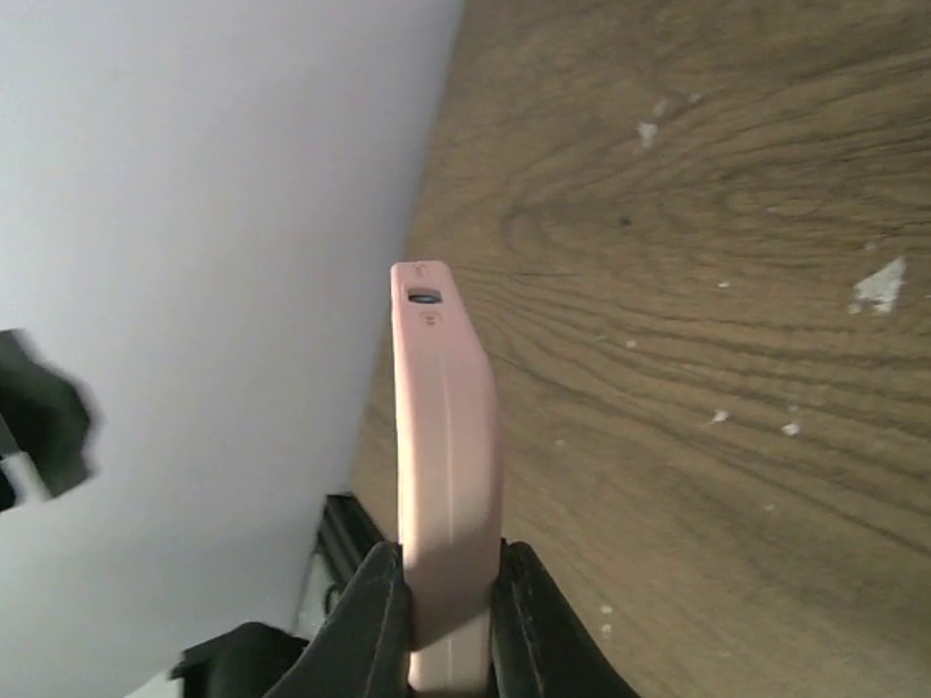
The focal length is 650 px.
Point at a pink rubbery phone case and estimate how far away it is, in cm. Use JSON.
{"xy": [446, 386], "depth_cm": 7.7}
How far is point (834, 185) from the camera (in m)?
0.239
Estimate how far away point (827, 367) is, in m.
0.228
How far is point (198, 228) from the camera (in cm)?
65.6
